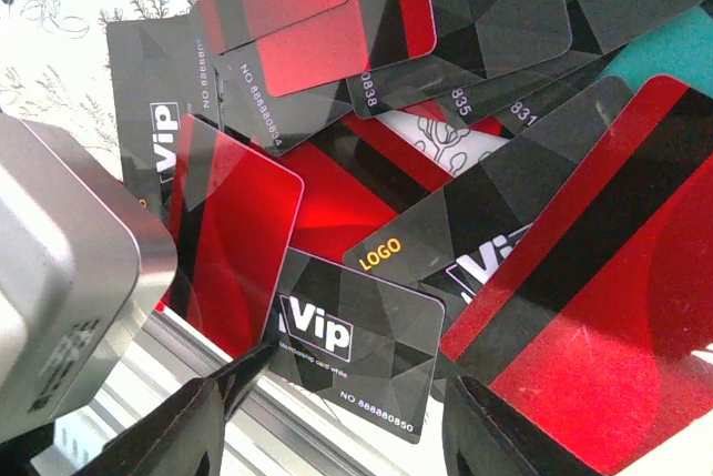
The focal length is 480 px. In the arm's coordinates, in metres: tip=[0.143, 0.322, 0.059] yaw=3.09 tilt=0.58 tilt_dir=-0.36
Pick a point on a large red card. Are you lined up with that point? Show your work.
Large red card: pixel (645, 279)
Spot straight below the gripper: (433, 311)
Offset right in the image ≈ 0.048 m
Offset up in the image ≈ 0.020 m
Image right, in the arm's axes = (cos(yaw), sin(yaw)) = (cos(3.09), sin(3.09)) = (-0.999, 0.052)
Image up, in the arm's axes = (-sin(yaw), cos(yaw)) = (-0.052, -0.999)
Move = offset right · image right + offset up · image up = 0.048 · (-0.999, 0.052) + 0.020 · (-0.052, -0.999) = (-0.049, -0.017) m
Target = tip + move = (0.143, 0.322) + (-0.049, -0.017) = (0.094, 0.305) m
Length of the move = √((-0.049)² + (-0.017)²) = 0.052 m
Lined up (within 0.02 m)? 0.052 ≥ 0.02, so no
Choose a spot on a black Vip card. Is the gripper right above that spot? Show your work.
Black Vip card: pixel (355, 326)
Spot straight below the gripper: (433, 311)
Offset right in the image ≈ -0.026 m
Offset up in the image ≈ -0.011 m
Image right, in the arm's axes = (cos(yaw), sin(yaw)) = (cos(3.09), sin(3.09)) = (-0.999, 0.052)
Image up, in the arm's axes = (-sin(yaw), cos(yaw)) = (-0.052, -0.999)
Move = offset right · image right + offset up · image up = -0.026 · (-0.999, 0.052) + (-0.011) · (-0.052, -0.999) = (0.027, 0.010) m
Target = tip + move = (0.143, 0.322) + (0.027, 0.010) = (0.170, 0.332) m
Length of the move = √(0.027² + 0.010²) = 0.029 m
Lined up (within 0.02 m)? 0.029 ≥ 0.02, so no
